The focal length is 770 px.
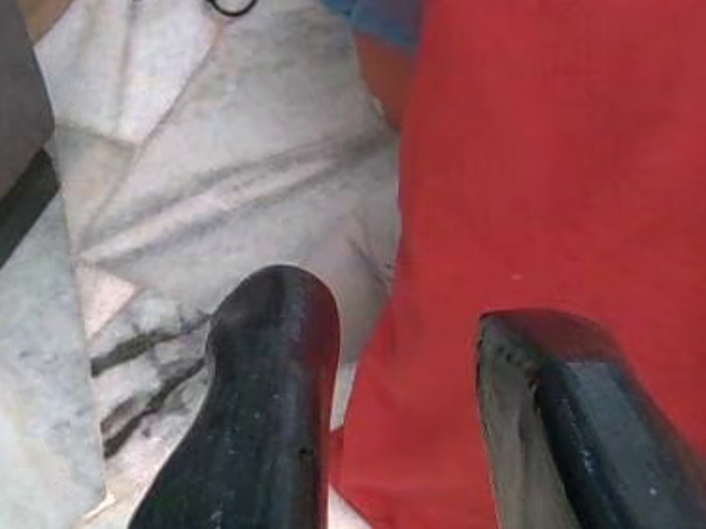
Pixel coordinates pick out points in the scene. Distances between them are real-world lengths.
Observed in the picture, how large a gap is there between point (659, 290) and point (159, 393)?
19.05 inches

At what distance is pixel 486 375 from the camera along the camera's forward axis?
98 mm

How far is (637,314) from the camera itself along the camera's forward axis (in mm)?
315

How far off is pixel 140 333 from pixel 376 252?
0.815ft

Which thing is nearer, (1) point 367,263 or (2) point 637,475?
(2) point 637,475

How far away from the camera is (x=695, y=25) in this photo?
9.41 inches

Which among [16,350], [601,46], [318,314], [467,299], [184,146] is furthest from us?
[184,146]

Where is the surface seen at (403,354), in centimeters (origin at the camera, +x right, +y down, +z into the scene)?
(2.8, 5.3, 44.9)

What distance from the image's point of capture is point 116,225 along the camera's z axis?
749 mm

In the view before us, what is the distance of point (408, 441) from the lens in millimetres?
494

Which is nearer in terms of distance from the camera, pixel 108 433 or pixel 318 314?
pixel 318 314

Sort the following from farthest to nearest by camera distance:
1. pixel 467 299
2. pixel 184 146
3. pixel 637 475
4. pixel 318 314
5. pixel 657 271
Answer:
1. pixel 184 146
2. pixel 467 299
3. pixel 657 271
4. pixel 318 314
5. pixel 637 475

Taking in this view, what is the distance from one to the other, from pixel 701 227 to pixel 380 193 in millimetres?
485

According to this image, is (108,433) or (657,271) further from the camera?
(108,433)

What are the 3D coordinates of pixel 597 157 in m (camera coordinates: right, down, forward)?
(0.090, -0.039, 0.285)

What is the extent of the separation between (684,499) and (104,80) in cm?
85.0

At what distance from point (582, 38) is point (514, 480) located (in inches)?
8.38

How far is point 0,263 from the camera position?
0.73 meters

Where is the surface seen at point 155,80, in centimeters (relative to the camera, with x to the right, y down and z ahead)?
(-21.2, -19.6, 82.6)

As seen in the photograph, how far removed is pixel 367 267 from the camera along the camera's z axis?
2.008ft

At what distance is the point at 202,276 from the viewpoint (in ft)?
2.37

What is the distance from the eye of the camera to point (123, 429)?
661mm

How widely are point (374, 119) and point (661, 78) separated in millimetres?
543
